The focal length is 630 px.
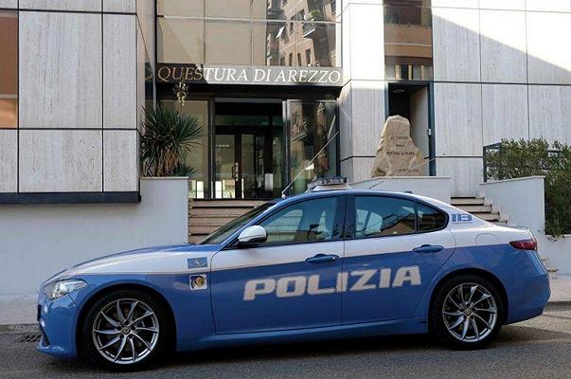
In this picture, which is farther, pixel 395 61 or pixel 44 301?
pixel 395 61

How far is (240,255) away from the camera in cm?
569

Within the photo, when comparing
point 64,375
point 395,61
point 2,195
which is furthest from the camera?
point 395,61

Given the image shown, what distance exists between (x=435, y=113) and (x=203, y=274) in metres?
11.8

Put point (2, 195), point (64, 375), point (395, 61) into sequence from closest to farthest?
1. point (64, 375)
2. point (2, 195)
3. point (395, 61)

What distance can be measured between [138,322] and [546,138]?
13.8m

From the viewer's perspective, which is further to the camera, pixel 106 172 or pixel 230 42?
pixel 230 42

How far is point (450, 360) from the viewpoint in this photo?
5762 millimetres

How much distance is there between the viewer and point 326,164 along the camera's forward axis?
17.3m

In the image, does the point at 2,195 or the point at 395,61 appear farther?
the point at 395,61

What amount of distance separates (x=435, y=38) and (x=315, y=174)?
474cm

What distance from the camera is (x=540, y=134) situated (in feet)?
53.6

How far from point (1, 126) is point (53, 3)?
87.1 inches

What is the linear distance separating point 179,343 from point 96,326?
74 centimetres

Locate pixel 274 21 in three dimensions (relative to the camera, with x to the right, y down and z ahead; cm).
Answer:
(-31, -452, 1691)

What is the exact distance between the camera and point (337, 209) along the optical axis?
6098 millimetres

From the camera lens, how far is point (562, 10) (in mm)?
16625

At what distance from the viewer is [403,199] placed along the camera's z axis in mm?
6309

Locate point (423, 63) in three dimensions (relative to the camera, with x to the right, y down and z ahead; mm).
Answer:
(3554, -3250, 16156)

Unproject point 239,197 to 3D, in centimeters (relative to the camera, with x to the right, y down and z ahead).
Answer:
(-129, 22, 1750)

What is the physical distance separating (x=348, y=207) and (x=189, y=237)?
6417 mm

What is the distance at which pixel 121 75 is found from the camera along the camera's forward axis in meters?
10.5

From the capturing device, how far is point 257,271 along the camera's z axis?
5.67m
